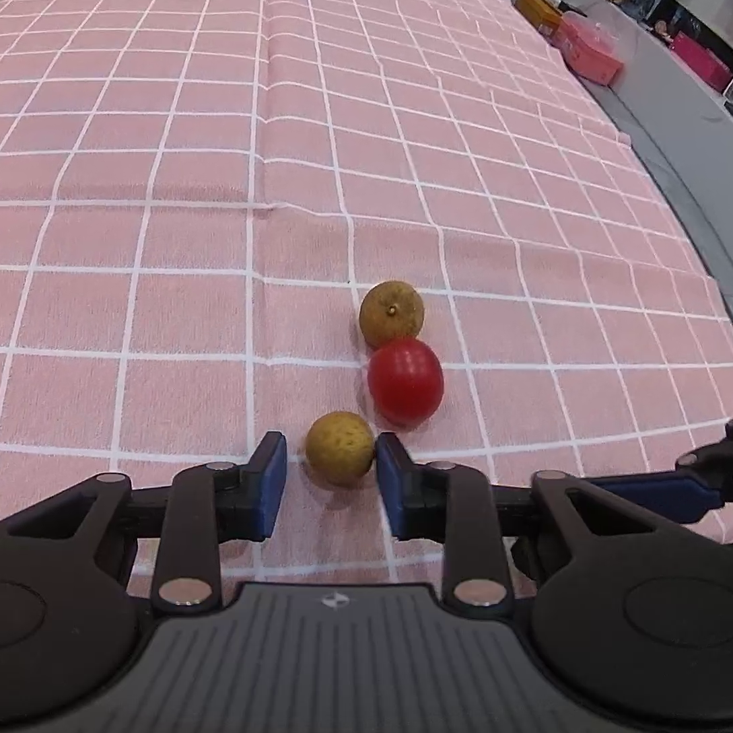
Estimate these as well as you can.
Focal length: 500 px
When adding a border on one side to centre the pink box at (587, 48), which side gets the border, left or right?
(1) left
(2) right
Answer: 2
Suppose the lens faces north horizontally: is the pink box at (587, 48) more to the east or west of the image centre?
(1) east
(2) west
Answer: 1
